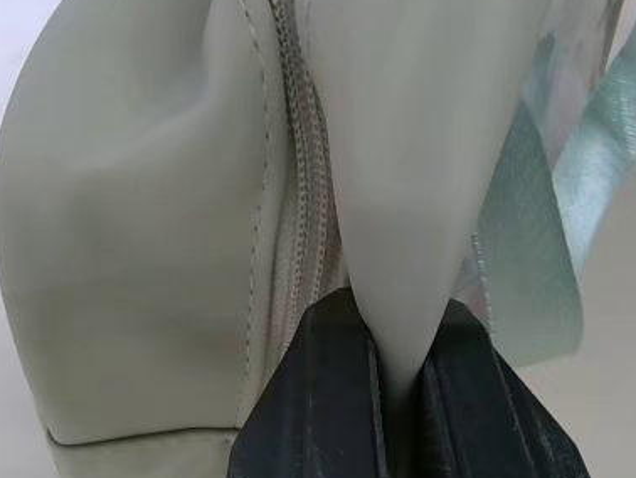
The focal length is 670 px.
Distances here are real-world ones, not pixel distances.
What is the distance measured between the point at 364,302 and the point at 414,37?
0.104 ft

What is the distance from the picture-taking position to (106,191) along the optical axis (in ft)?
0.34

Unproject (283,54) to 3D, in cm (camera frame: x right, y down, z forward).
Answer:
(-0.5, -2.4, 8.9)

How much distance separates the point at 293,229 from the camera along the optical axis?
96 mm

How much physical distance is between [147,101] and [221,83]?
0.02 m

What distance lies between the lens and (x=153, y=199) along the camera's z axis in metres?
0.10

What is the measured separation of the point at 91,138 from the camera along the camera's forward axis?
0.11 m

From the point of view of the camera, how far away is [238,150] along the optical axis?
95 mm

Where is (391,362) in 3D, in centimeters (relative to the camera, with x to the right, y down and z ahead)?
(0.8, 1.4, 7.5)

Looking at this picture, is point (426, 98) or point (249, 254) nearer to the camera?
point (426, 98)

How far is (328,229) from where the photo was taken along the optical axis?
0.09 meters

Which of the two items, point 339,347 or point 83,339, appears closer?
point 339,347

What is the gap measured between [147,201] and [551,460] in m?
0.07

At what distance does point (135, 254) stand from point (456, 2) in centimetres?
6.1

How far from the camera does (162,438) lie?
130 millimetres

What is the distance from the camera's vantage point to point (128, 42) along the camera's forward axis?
11.1 centimetres

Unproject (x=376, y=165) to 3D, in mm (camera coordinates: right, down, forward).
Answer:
(6, -8, 75)

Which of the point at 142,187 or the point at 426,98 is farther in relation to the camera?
the point at 142,187

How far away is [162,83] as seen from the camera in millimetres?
109
